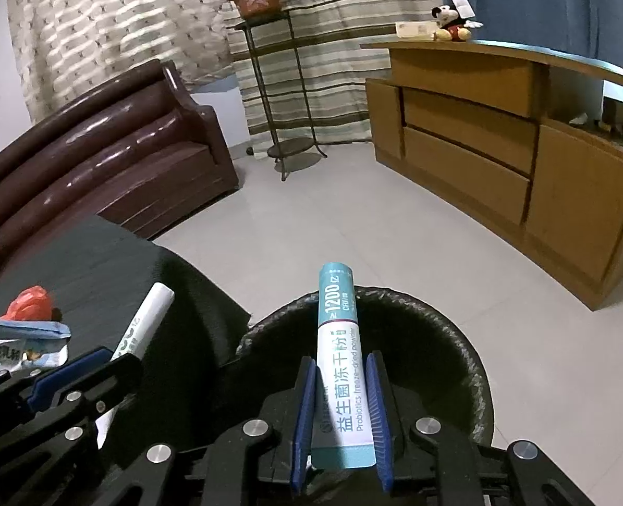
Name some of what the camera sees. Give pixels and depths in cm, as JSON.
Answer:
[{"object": "black-lined trash bin", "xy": [446, 354], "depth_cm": 23.4}, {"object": "teal-and-white probiotic powder sachet", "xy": [339, 354], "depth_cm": 11.4}, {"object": "dark-clothed table", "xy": [91, 271], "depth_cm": 27.6}]

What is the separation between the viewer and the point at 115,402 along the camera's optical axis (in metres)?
0.105

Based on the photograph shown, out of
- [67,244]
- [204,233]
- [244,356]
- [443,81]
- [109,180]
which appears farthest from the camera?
[109,180]

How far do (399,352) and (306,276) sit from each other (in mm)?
828

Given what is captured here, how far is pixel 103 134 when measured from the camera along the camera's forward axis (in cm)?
166.5

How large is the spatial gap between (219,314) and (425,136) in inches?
46.33

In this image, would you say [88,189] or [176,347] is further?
[88,189]

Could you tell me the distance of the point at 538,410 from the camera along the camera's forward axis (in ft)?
1.744

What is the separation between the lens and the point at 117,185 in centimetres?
156.2

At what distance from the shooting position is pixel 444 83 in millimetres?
910

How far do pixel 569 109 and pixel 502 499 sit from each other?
3.415 ft

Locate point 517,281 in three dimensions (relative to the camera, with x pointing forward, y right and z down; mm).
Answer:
(853, 644, 74)

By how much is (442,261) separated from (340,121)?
1.292 metres

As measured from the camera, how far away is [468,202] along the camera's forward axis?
113.2 centimetres

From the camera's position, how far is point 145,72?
65.69 inches

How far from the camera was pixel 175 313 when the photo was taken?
9.33 inches

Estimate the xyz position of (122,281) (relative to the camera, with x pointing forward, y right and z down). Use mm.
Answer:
(240, -163, 20)

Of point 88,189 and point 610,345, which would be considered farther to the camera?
point 88,189
